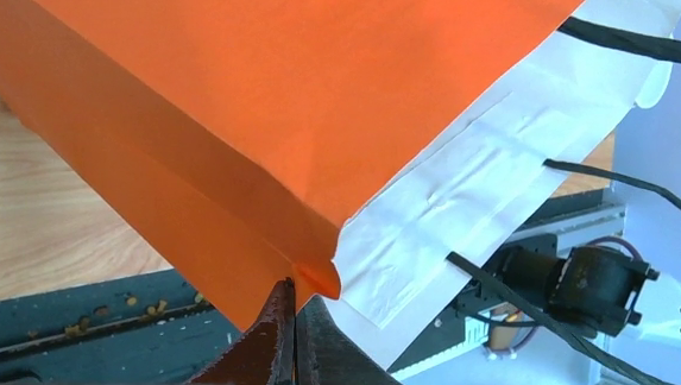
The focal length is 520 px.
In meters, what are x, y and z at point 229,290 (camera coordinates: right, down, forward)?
(-0.034, 0.030, 0.154)

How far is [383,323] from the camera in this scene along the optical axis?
181 millimetres

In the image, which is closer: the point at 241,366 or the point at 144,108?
the point at 241,366

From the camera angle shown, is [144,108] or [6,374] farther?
[6,374]

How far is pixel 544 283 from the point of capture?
569mm

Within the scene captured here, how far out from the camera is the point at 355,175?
9.9 centimetres

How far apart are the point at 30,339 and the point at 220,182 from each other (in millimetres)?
286

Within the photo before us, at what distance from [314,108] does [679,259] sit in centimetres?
85.0

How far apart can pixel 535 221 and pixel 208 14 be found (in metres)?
0.63

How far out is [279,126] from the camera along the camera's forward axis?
104 mm

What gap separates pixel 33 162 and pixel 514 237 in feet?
1.73

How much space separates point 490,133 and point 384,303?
10.3cm

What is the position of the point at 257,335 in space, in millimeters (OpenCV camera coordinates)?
(-16, 28, 98)

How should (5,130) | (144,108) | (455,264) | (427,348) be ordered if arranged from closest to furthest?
(144,108) < (455,264) < (5,130) < (427,348)

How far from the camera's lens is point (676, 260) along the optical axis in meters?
0.79

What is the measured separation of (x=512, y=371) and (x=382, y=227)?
554 mm

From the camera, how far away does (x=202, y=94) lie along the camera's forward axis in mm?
109

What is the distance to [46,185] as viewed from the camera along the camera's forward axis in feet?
0.99

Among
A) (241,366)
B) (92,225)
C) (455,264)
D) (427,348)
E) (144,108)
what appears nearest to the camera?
(241,366)

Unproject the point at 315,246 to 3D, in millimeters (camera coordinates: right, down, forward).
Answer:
(-5, 11, 106)

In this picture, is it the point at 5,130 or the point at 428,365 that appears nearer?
the point at 5,130

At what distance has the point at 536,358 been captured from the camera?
707mm

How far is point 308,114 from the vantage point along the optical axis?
0.11m
